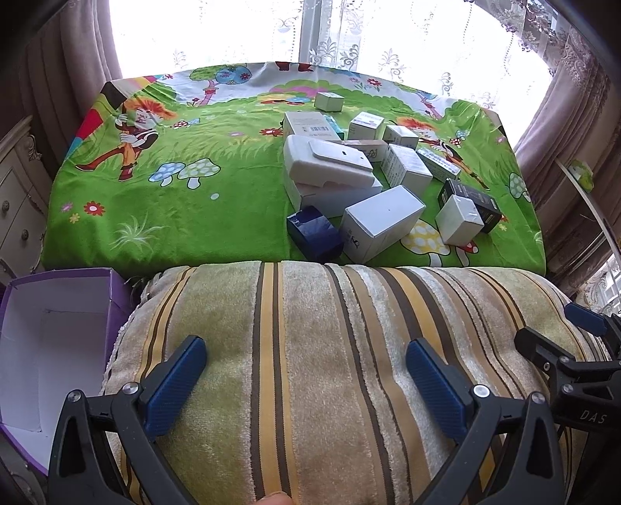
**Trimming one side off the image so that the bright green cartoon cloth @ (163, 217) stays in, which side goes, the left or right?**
right

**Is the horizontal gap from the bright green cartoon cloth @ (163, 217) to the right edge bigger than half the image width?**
yes

